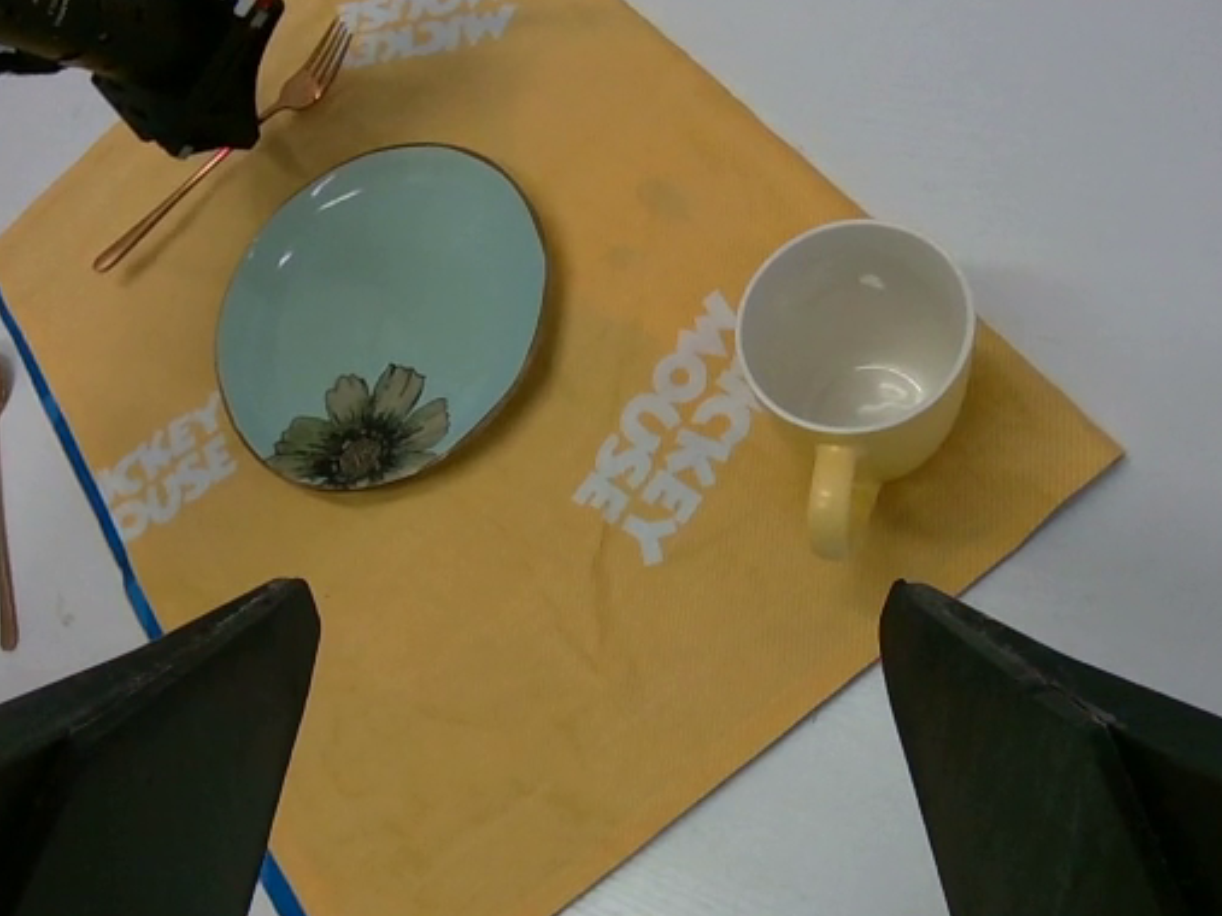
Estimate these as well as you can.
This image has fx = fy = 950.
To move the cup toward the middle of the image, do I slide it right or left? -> left
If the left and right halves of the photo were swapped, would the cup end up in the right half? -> no
